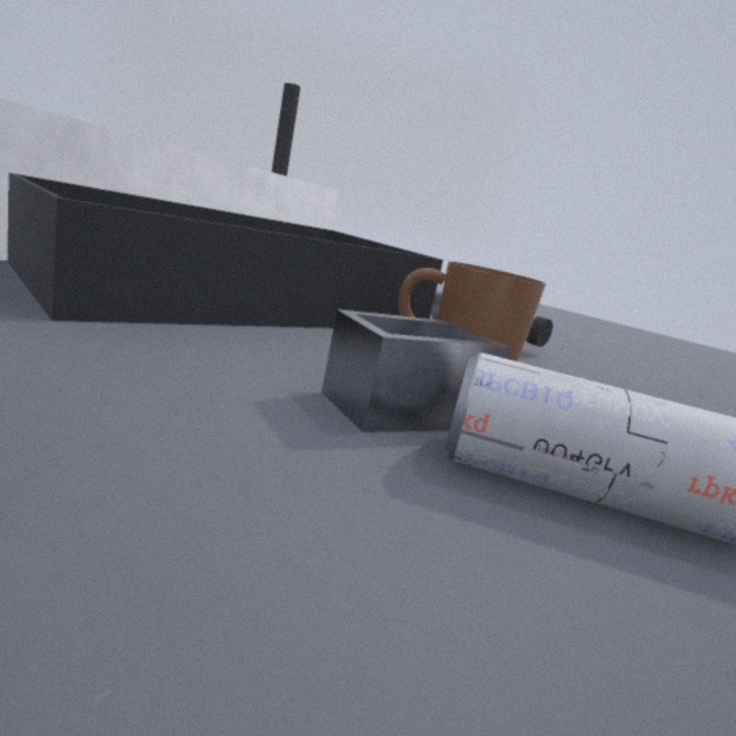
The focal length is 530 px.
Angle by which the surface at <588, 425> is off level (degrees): 60
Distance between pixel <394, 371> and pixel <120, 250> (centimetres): 20.9
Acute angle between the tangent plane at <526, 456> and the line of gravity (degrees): 15
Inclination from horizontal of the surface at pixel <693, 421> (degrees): 25
